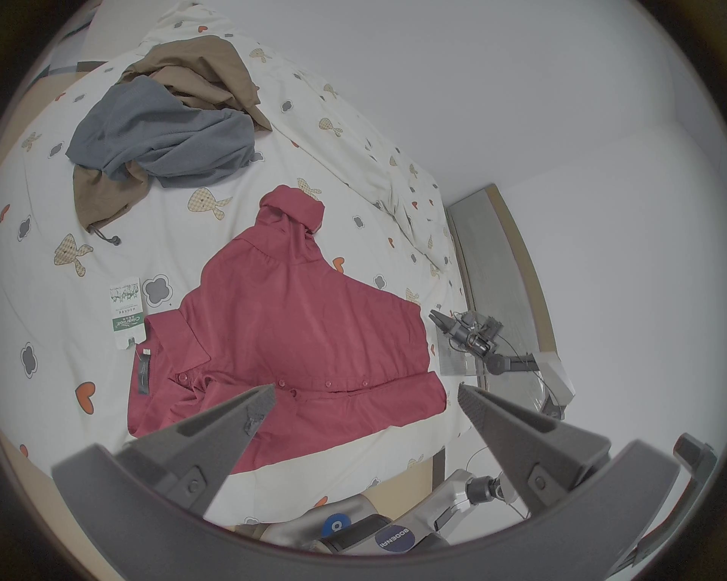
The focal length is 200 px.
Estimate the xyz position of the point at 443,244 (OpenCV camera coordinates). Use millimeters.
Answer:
(368, -211, 850)

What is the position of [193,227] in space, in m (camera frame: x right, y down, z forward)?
(-0.281, -0.105, 0.253)

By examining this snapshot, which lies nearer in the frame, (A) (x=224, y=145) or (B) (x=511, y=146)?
(A) (x=224, y=145)

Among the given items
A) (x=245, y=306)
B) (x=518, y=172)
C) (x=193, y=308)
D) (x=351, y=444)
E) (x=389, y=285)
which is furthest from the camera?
(x=518, y=172)

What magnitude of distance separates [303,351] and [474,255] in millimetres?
1211

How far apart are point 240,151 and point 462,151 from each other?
1177 mm

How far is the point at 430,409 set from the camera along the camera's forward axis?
1.525 ft

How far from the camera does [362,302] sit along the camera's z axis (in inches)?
18.40

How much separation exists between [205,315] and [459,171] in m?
1.44

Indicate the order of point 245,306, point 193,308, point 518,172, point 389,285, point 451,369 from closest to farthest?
point 193,308 → point 245,306 → point 389,285 → point 451,369 → point 518,172

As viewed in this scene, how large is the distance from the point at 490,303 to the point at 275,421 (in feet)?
3.76

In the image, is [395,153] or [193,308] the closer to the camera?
[193,308]

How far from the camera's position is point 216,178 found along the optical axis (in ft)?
0.93

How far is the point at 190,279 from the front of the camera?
23.6cm

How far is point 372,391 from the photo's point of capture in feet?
1.31

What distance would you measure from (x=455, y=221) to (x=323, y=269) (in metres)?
1.29

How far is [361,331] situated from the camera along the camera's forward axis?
0.44m

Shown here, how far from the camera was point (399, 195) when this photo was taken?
662 millimetres

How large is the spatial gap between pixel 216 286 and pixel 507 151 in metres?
1.53

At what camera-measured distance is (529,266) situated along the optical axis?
89.2cm

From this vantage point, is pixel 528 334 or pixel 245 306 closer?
pixel 245 306

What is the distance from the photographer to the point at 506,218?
1048mm

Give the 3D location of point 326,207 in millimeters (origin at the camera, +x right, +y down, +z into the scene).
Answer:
(-97, -221, 493)
